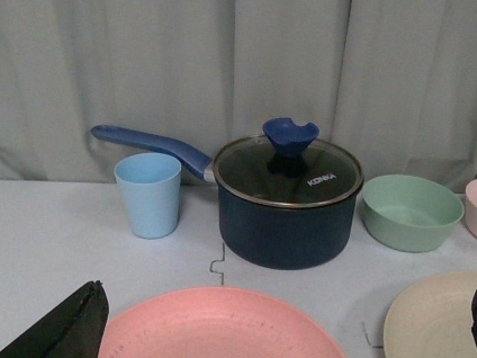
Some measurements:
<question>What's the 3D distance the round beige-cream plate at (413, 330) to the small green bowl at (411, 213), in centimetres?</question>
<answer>~22.0 cm.</answer>
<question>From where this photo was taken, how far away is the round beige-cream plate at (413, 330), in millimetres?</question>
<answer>~409 mm.</answer>
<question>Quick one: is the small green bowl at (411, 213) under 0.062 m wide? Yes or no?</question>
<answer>No.</answer>
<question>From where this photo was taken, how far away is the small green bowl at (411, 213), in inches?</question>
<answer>~23.4 in.</answer>
